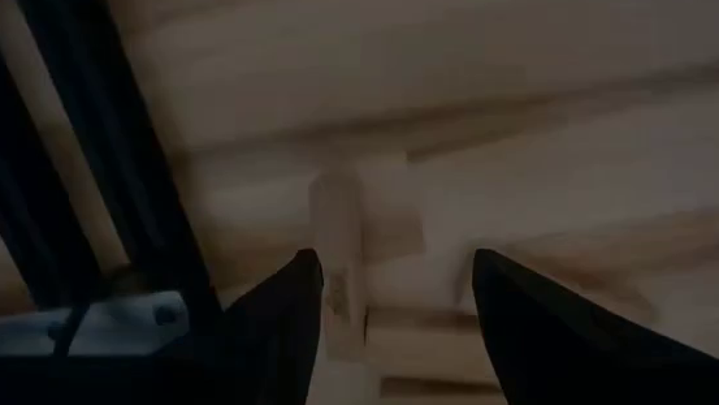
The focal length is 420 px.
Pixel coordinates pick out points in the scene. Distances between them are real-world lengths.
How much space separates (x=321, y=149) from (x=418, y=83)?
0.152ft

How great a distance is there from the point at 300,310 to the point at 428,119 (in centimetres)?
10.6

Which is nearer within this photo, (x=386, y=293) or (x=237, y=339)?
(x=237, y=339)

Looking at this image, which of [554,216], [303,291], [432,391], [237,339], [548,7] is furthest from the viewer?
[432,391]

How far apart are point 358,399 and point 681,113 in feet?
0.599

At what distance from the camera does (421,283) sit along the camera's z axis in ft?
0.603

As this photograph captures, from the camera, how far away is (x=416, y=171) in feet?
0.562

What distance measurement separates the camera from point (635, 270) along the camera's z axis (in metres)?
0.173

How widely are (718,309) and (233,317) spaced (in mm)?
203

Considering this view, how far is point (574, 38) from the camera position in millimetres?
150

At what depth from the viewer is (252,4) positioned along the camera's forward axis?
0.159 meters

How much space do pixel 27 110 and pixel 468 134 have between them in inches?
7.31

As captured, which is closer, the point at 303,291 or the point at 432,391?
the point at 303,291

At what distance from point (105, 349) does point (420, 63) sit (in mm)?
180

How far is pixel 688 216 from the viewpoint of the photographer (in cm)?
16.4

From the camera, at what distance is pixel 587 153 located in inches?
6.35

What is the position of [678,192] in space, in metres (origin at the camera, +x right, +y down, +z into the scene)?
(0.125, -0.004, 0.162)

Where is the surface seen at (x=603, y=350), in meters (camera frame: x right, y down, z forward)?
(0.035, 0.021, 0.060)

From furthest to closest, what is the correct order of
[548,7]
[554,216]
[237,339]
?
[554,216], [548,7], [237,339]

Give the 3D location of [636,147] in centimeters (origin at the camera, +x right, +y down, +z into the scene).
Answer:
(10.6, -2.1, 15.9)

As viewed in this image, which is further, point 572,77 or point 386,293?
point 386,293

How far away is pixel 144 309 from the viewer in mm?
181

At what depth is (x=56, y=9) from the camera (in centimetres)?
15.4
